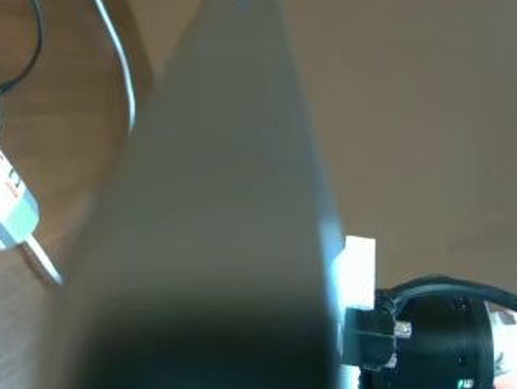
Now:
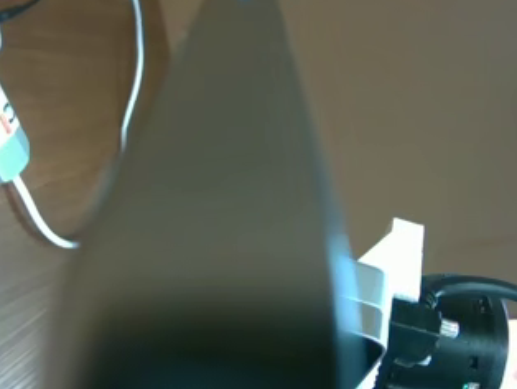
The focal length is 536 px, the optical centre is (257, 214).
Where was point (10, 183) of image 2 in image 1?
[24, 244]
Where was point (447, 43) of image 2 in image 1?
[423, 47]
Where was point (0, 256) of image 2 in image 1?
[24, 313]
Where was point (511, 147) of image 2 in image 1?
[502, 137]
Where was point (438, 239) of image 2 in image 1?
[447, 236]
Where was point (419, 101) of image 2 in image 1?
[405, 106]
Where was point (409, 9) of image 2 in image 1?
[381, 20]
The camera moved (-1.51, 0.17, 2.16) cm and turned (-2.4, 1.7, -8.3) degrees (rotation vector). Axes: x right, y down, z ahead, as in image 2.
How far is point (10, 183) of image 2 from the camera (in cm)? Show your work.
In image 1: (24, 244)
Lens distortion: small
Corrected for the turn = (24, 244) rotated by (2.4, -1.7, 8.3) degrees = (5, 186)
Shift in x = 5 - 10 = -5 px, too small to triangulate
Depth ≈ 50.6 cm
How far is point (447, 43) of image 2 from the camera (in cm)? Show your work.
In image 1: (423, 47)
Lens distortion: small
Corrected for the turn = (423, 47) rotated by (2.4, -1.7, 8.3) degrees = (432, 49)
Shift in x = 432 - 447 = -15 px
Pixels from centre = 432 - 257 = 175 px
Depth = (focal length * move right - pixels from centre * move ahead) / shift = (536 * (-1.51) - 175 * 2.16) / (-15) = (-809.36 - 378) / (-15) = -1187.36 / (-15) = 79.2 cm
